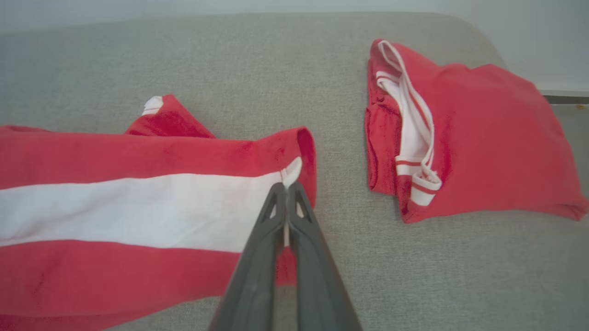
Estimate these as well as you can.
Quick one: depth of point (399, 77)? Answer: approximately 21.7 centimeters
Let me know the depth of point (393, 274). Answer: approximately 17.3 centimeters
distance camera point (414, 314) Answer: approximately 16.5 centimeters
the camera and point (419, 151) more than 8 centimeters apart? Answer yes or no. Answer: yes
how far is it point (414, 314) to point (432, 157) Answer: approximately 12.1 centimeters
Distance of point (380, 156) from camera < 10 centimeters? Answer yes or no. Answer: no
